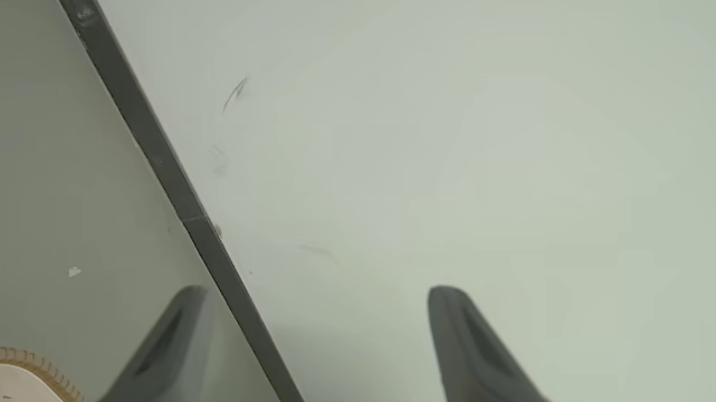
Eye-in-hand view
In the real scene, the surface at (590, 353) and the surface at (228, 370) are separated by 55.6 cm, point to point.
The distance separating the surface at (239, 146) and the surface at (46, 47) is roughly 26.1 cm.
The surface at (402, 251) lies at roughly 79.8 cm from the camera.
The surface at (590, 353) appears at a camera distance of 83.2 cm.
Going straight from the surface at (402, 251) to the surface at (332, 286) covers 13.0 cm.
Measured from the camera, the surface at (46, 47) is 63.5 cm away.
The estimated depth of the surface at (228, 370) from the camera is 84.4 cm.
